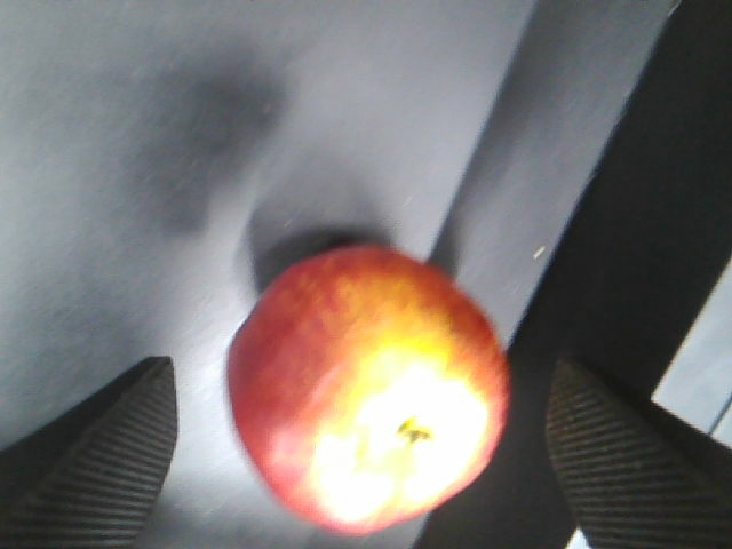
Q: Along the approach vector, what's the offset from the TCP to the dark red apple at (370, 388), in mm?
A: 16 millimetres
